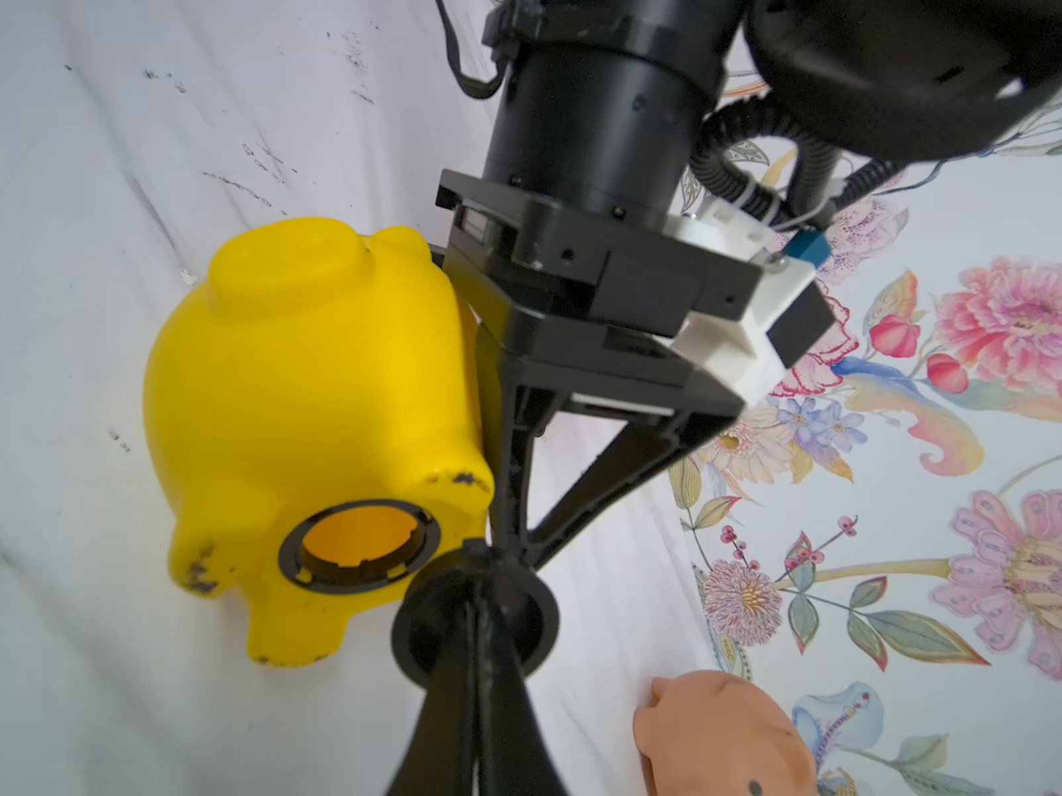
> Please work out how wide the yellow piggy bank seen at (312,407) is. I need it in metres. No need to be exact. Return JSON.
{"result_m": 0.07}
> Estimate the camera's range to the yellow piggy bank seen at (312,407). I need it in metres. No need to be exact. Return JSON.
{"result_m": 0.10}
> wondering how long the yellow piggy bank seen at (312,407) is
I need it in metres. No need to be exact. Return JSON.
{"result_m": 0.12}
